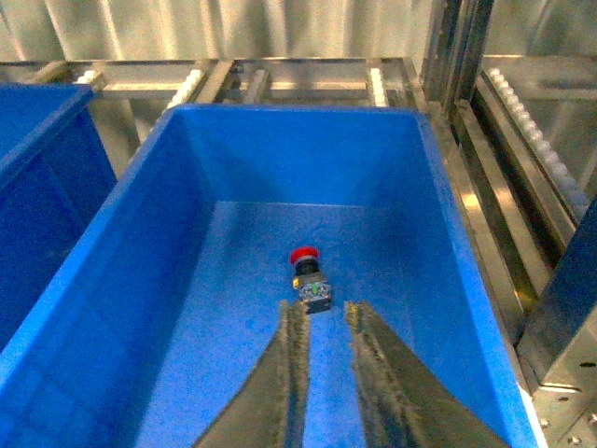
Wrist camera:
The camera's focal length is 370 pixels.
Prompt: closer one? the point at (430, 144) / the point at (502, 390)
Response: the point at (502, 390)

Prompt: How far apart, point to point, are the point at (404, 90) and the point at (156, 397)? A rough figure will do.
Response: 859 mm

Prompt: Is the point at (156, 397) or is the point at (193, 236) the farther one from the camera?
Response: the point at (193, 236)

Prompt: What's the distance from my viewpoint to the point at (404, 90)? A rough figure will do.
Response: 926 mm

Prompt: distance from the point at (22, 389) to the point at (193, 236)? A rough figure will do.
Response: 323 mm

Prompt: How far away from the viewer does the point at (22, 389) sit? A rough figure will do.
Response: 248 mm

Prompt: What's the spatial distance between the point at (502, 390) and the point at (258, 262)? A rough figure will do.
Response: 353 mm

